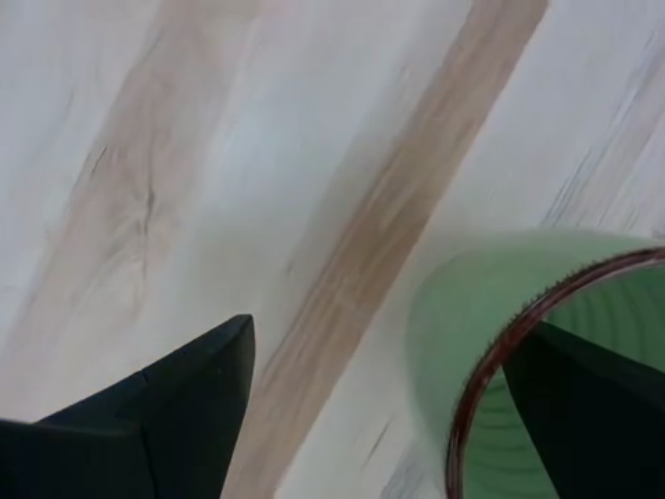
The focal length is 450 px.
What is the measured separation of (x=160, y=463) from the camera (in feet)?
0.204

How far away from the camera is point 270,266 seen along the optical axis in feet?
0.600

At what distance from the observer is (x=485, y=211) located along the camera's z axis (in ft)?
0.610

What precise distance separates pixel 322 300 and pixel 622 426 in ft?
0.424

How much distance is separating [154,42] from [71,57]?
3.2cm

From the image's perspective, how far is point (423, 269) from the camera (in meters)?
0.187

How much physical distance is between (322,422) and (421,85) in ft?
0.479

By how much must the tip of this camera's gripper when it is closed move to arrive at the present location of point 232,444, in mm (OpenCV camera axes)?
(-30, 19, -20)

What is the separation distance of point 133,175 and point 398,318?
0.121m

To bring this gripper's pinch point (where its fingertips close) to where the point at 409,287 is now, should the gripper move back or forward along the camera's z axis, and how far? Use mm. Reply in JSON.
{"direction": "forward", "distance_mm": 79}

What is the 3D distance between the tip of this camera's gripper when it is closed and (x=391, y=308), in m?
0.081

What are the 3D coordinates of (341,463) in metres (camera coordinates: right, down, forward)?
(0.004, 0.094, 0.196)

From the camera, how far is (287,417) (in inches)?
7.54

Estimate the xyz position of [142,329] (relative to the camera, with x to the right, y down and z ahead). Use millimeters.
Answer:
(-78, 33, 183)

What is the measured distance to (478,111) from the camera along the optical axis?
0.181 m

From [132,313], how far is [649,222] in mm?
221

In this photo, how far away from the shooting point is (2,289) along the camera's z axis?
17.7cm

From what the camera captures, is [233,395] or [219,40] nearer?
[233,395]

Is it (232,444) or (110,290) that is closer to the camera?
(232,444)

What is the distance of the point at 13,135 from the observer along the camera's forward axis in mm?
170

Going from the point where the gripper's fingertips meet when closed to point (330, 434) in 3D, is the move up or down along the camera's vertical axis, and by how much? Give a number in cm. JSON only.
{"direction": "down", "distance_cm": 6.0}

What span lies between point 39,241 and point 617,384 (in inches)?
7.62

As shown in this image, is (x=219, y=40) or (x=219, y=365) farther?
(x=219, y=40)

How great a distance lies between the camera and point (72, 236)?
0.578 ft

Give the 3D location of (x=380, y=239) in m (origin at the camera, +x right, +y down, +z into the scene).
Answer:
(0.020, -0.004, 0.185)
